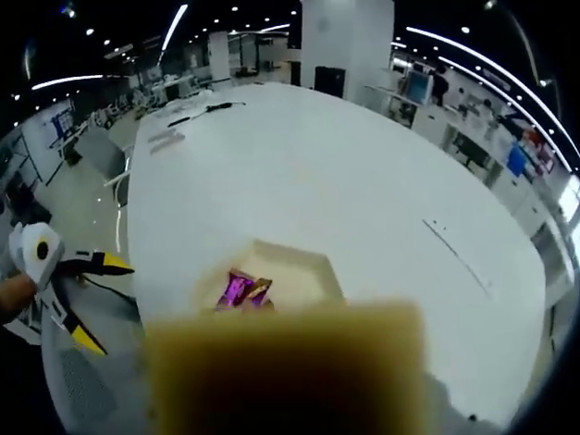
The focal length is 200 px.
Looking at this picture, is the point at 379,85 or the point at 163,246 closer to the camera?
the point at 163,246

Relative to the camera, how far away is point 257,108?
0.820 m

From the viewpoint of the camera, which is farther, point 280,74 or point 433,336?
point 280,74

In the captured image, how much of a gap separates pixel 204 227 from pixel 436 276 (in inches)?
17.83

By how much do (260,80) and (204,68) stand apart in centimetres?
180.7

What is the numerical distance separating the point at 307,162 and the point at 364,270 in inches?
12.36

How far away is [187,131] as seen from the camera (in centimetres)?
66.3

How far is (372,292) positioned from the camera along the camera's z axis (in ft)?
0.876

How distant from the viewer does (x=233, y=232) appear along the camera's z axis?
1.108 feet

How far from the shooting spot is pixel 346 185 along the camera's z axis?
0.435 m

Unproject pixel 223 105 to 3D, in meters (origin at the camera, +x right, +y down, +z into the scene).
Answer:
(-0.341, -0.586, 0.853)

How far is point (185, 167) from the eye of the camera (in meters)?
0.481

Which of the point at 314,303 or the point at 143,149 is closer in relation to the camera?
the point at 314,303

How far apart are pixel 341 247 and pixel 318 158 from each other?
0.280 meters

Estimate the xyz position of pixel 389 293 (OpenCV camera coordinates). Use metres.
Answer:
(0.161, 0.120, 0.265)

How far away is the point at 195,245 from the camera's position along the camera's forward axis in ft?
1.032

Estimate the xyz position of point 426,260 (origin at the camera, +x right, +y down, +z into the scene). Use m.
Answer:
(0.267, 0.081, 0.304)

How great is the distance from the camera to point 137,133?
746 mm

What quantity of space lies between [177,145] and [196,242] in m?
0.465

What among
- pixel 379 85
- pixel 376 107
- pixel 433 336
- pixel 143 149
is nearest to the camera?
pixel 433 336

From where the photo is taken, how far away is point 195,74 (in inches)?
155.65

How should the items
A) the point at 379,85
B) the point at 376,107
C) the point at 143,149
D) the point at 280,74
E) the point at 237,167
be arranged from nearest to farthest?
1. the point at 237,167
2. the point at 143,149
3. the point at 379,85
4. the point at 376,107
5. the point at 280,74

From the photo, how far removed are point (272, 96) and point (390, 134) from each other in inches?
28.17
